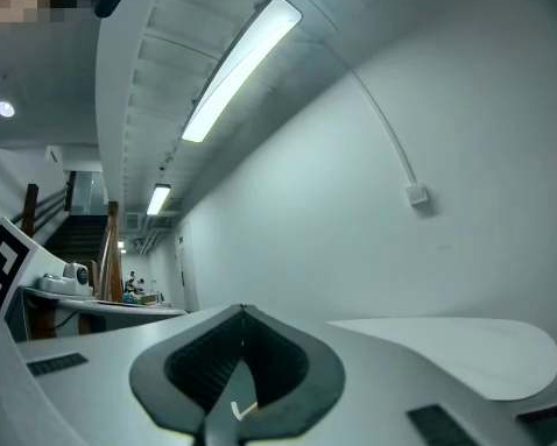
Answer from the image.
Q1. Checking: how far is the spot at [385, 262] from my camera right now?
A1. around 86.8 cm

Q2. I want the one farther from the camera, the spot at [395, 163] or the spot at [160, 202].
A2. the spot at [160, 202]

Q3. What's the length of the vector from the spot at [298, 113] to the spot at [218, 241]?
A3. around 164.5 cm

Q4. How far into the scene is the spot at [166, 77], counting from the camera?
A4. around 94.6 cm

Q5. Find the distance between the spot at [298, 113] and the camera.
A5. around 122.1 cm

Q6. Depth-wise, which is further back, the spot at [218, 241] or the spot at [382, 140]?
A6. the spot at [218, 241]

